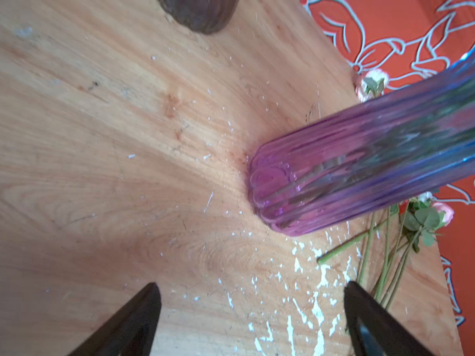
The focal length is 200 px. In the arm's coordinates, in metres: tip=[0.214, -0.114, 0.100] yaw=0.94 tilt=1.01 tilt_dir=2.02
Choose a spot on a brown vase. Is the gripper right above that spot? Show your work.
Brown vase: at (204, 15)
Going straight down, the gripper lands at: (178, 281)
Error right in the image ≈ -0.012 m, after correcting for the viewing angle (in raw pixels, the point is right of the landing spot)
Error up in the image ≈ 0.252 m
Image right, in the arm's axes = (cos(yaw), sin(yaw)) = (cos(0.94), sin(0.94)) = (0.590, 0.808)
Image up, in the arm's axes = (-sin(yaw), cos(yaw)) = (-0.808, 0.590)
Move = error right × image right + error up × image up = -0.012 × (0.590, 0.808) + 0.252 × (-0.808, 0.590) = (-0.211, 0.139) m
Goal = tip + move = (0.214, -0.114) + (-0.211, 0.139) = (0.003, 0.025) m
Length of the move = √((-0.211)² + 0.139²) = 0.253 m
Lined up (within 0.02 m)? 0.253 ≥ 0.02, so no
